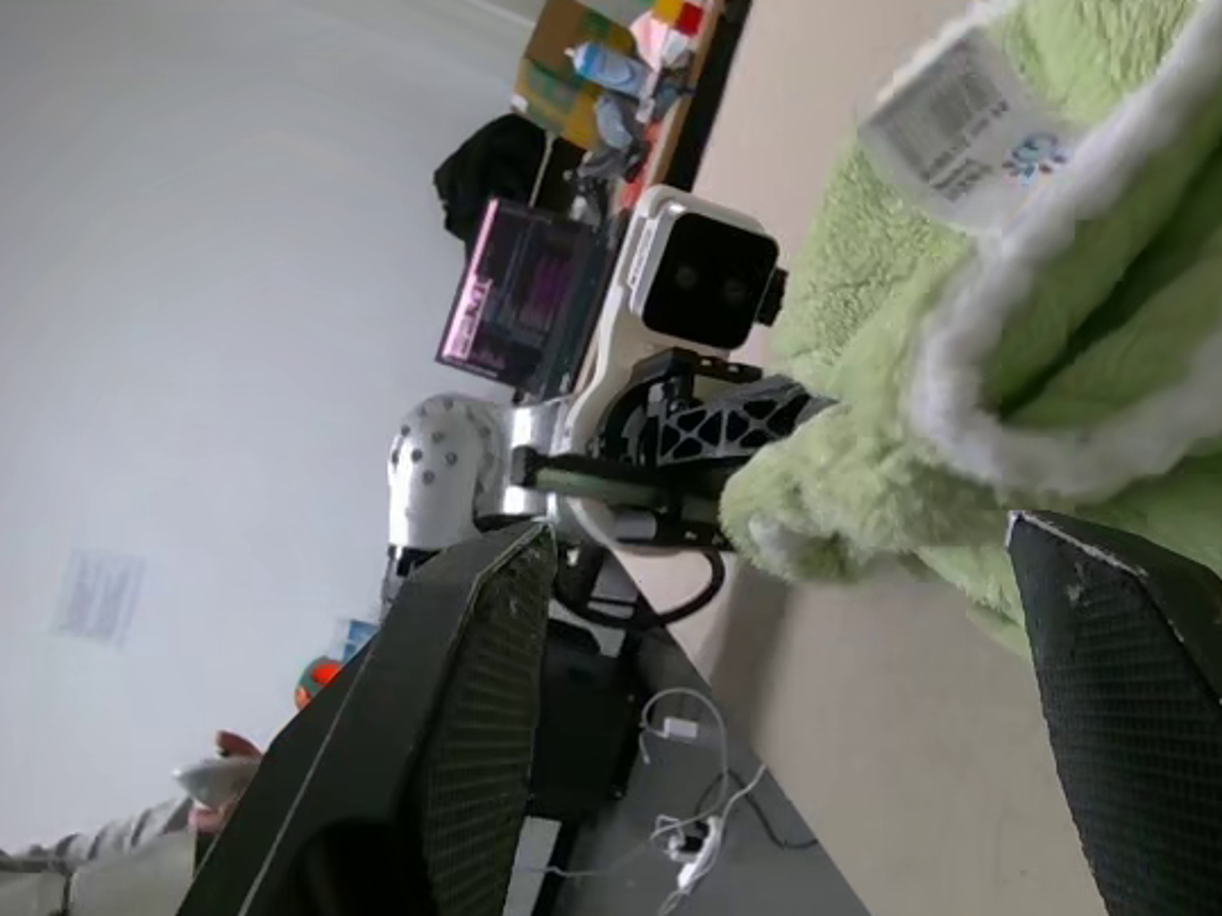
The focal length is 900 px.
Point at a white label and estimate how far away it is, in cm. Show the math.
Pixel: (966, 109)
Endpoints: (905, 194), (1020, 78)
Size in the image = sqrt((1020 - 905)**2 + (194 - 78)**2) = 163 px
True size ~ 3.0 cm
Distance = focal length * true size / size in the image = 900 * 3.0 / 163 = 16.6 cm
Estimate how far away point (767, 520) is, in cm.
19.8
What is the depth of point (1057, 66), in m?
0.161
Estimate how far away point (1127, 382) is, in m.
0.120
